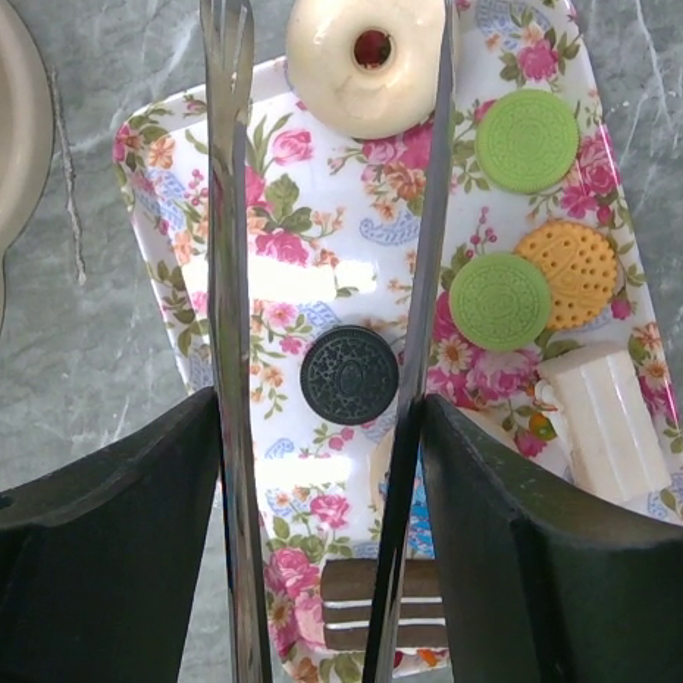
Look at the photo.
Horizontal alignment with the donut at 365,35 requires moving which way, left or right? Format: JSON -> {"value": "right"}
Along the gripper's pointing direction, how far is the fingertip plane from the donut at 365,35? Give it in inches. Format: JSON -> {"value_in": 6.1}
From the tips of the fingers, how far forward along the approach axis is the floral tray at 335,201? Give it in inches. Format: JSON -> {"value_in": 5.4}
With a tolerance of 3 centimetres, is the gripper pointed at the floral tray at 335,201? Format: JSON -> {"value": false}
